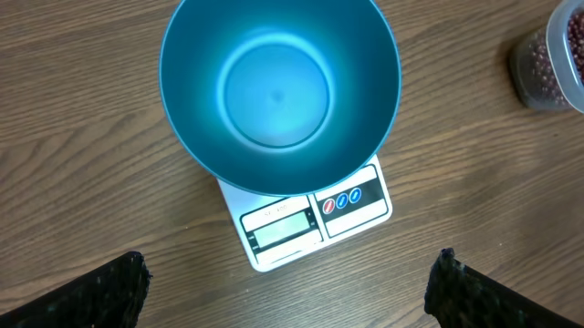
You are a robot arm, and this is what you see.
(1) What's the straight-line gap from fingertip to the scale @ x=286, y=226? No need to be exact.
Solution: 19cm.
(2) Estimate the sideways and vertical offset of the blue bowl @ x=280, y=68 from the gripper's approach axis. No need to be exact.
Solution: Left by 1cm, up by 3cm.
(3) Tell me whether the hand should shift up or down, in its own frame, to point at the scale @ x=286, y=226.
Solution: Down.
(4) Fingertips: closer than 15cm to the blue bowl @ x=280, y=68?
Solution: No.
